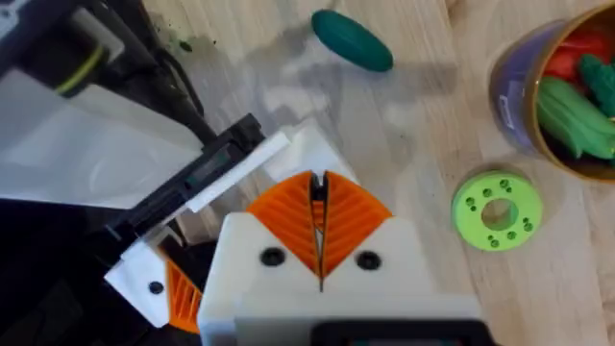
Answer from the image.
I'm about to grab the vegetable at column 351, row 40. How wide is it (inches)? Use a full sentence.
The vegetable at column 351, row 40 measures 1.3 inches across.

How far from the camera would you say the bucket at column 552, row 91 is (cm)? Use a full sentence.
The camera is separated from the bucket at column 552, row 91 by 28.2 centimetres.

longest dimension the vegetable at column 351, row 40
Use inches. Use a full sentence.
In real life, the vegetable at column 351, row 40 is about 3.6 inches long.

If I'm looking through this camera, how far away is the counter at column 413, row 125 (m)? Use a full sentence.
From the viewpoint of this photo, the counter at column 413, row 125 is 0.374 metres away.

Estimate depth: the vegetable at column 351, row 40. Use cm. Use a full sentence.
The vegetable at column 351, row 40 appears at a camera distance of 32.8 centimetres.

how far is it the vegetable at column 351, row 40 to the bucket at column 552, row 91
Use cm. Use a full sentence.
The vegetable at column 351, row 40 and the bucket at column 552, row 91 sit about 17.3 centimetres from each other.

